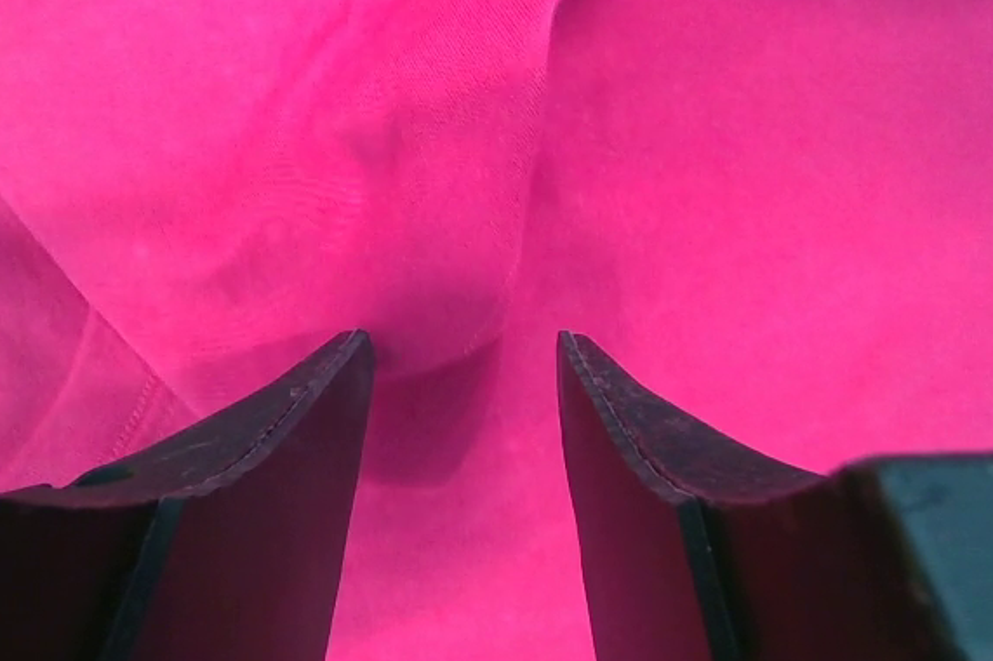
Camera view: the red cloth located at column 266, row 98 left or right of the gripper?
Left.

What's the depth of the red cloth located at column 266, row 98 in this frame?
0.156 m.

